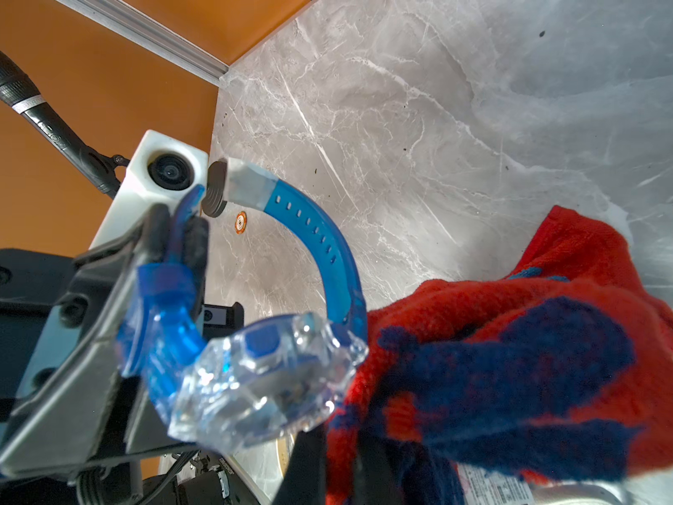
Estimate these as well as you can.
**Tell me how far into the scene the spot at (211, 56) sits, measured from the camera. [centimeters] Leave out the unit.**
69.2

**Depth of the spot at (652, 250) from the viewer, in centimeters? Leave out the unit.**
16.5

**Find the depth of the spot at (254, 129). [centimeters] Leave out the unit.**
54.9

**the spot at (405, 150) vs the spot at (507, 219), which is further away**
spot at (405, 150)

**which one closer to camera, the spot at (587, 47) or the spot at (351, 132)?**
spot at (587, 47)

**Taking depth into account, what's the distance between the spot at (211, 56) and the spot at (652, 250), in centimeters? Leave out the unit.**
84.6

